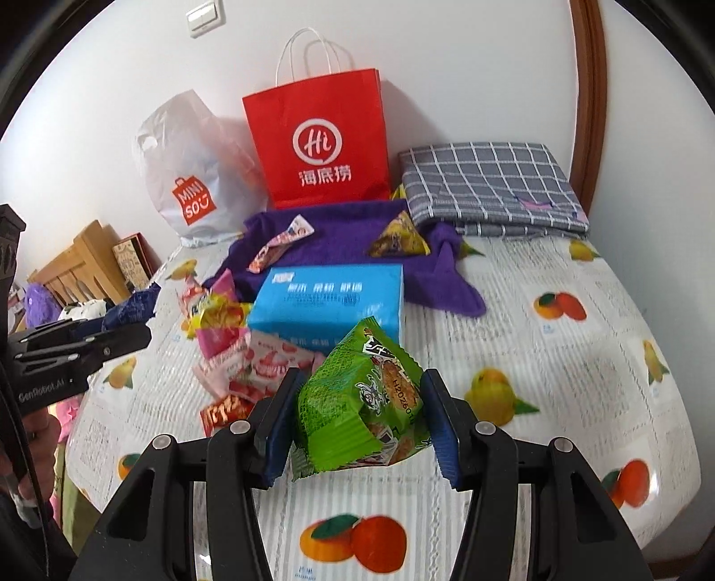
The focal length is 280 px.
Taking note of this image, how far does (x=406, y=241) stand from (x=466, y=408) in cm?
30.5

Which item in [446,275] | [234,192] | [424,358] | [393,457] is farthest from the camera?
[234,192]

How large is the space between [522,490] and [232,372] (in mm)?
294

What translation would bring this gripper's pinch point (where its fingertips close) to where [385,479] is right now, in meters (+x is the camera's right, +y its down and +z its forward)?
(0.017, 0.104, 0.060)

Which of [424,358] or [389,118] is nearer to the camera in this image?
[424,358]

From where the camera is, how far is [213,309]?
278 mm

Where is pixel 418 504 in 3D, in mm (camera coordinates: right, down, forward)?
(43, 156, 170)

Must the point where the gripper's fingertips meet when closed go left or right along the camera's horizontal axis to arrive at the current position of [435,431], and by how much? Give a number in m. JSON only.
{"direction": "right", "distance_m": 0.025}

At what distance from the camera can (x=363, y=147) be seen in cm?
40.4

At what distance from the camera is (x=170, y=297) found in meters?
0.402

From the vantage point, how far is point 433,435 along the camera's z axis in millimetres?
90

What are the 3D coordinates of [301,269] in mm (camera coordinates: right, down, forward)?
(-69, -39, 303)

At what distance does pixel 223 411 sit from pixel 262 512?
10.0 cm

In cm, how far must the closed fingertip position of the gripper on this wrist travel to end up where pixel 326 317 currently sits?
12.6

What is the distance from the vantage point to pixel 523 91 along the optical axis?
14.43 inches

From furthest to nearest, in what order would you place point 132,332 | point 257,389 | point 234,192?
point 234,192, point 257,389, point 132,332

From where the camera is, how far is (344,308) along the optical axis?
0.252 metres

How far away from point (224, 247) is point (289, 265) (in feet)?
0.629

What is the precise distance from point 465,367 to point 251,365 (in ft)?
0.696

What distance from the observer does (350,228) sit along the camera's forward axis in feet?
1.508

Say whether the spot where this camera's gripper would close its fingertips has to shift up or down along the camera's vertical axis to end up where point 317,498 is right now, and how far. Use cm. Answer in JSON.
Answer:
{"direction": "down", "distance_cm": 12.2}

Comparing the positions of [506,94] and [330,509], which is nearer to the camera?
[330,509]

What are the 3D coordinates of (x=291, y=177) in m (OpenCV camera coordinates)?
(-0.130, -0.229, 0.451)

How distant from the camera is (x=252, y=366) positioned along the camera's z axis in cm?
25.5

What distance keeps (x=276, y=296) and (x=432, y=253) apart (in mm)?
227

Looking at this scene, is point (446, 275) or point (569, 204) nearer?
point (446, 275)

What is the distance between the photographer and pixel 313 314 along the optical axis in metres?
0.252
